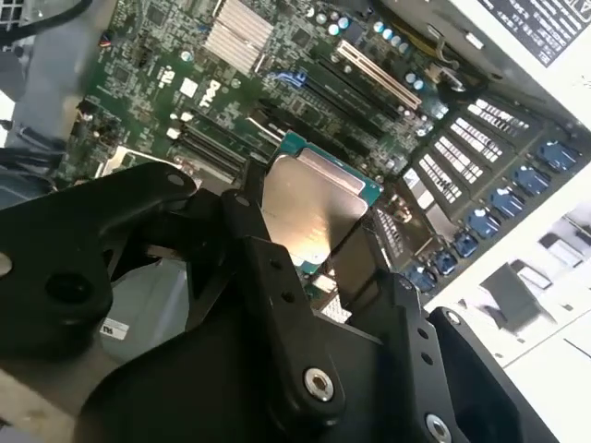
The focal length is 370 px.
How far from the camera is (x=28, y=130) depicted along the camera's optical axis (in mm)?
355

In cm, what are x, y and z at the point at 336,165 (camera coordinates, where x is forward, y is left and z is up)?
(13.8, -1.6, 2.1)

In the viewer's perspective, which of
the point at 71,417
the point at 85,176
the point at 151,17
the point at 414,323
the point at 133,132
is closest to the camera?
the point at 71,417

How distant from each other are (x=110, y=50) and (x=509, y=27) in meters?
0.29

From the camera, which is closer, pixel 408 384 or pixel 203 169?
pixel 408 384

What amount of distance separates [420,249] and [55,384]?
0.27 metres

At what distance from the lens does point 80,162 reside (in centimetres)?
35.6

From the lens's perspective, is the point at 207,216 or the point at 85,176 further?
the point at 85,176

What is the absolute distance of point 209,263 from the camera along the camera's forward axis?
4.24 inches

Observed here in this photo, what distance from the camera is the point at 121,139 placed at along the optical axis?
344mm

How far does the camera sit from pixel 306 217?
14.8 centimetres

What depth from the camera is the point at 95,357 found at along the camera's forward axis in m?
0.06

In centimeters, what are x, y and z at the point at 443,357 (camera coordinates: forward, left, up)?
(10.4, -4.3, -3.9)

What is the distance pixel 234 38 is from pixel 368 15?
10.9cm

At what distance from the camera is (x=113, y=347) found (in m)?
0.31

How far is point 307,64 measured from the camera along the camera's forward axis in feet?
1.02

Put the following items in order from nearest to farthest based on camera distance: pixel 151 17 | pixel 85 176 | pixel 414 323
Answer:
pixel 414 323
pixel 151 17
pixel 85 176

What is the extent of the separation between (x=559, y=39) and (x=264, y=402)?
0.668 feet

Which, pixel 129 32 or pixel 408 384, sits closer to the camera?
pixel 408 384

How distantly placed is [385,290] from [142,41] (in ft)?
0.97

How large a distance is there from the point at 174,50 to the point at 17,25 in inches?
5.03

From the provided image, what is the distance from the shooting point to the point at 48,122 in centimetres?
35.0

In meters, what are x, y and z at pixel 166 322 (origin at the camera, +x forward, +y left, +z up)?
(0.358, 0.126, -0.100)
